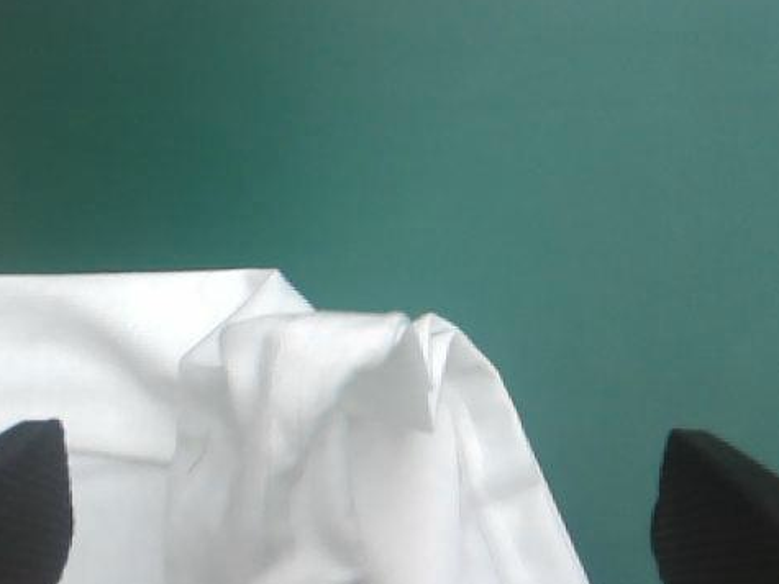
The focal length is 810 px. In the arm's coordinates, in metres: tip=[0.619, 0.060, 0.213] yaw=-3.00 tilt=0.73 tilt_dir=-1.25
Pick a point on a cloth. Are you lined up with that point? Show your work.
Cloth: at (327, 433)
Spot straight below the gripper: (417, 523)
Error right in the image ≈ -0.017 m
Error up in the image ≈ 0.017 m
Image right, in the arm's axes = (cos(yaw), sin(yaw)) = (cos(-3.00), sin(-3.00)) = (-0.990, -0.141)
Image up, in the arm's axes = (-sin(yaw), cos(yaw)) = (0.141, -0.990)
Move = error right * image right + error up * image up = -0.017 * (-0.990, -0.141) + 0.017 * (0.141, -0.990) = (0.019, -0.014) m
New position = tip + move = (0.619, 0.060) + (0.019, -0.014) = (0.638, 0.046) m
Length of the move = sqrt(0.019^2 + (-0.014)^2) = 0.024 m
Lined up (within 0.02 m)? 0.024 >= 0.02, so no
